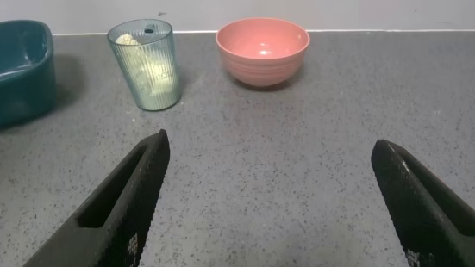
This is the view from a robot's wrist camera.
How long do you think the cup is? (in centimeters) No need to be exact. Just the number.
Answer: 14
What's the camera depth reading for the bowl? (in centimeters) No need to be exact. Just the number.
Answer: 51
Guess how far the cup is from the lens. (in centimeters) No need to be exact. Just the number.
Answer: 37
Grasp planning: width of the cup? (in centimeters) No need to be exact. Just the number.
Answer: 8
